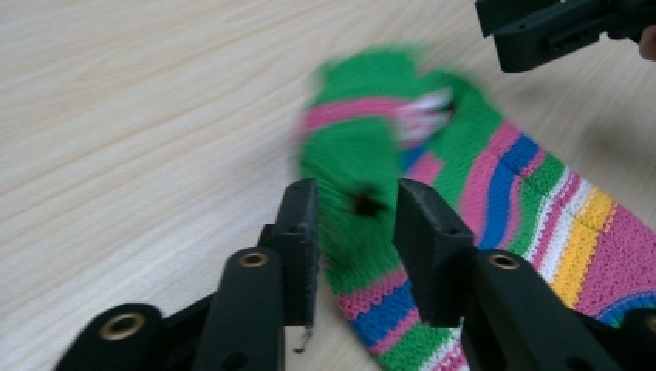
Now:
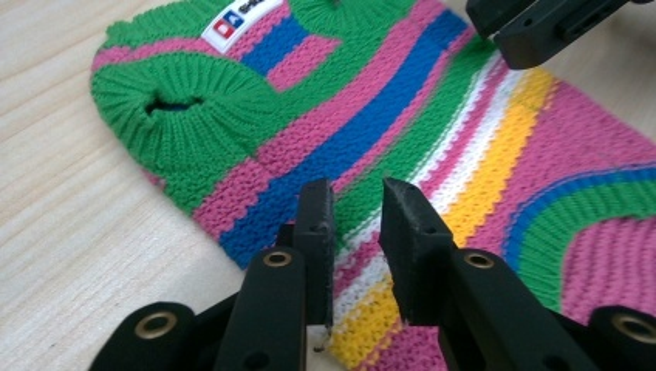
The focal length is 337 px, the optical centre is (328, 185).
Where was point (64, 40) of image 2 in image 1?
[186, 104]
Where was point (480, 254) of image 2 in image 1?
on the gripper
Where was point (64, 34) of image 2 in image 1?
[187, 100]
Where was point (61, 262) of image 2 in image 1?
[170, 276]
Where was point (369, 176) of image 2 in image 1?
hidden
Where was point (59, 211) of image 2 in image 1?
[172, 235]
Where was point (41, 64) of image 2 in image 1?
[168, 120]
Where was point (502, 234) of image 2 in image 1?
hidden
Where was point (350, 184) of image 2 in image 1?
hidden
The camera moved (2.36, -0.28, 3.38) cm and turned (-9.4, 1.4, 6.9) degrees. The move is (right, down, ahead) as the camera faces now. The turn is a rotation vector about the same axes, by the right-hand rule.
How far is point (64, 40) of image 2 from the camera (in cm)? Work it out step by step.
Same point in image 1: (186, 104)
Lens distortion: small
Without the rotation = (186, 104) rotated by (9.4, -1.4, -6.9) degrees = (156, 61)
Parallax in x = 156 - 64 = 92 px
Pixels from centre = 156 - 328 = -172 px
Depth = (focal length × move right - pixels from centre × move ahead) / parallax = (337 × 2.36 - (-172) × 3.38) / 92 = (795.32 - (-581.36)) / 92 = 1376.68 / 92 = 15.0 cm
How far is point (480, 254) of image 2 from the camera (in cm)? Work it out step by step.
Same point in image 1: it moves with the camera, so can't triangulate
Depth by eye ≈ 7.2 cm
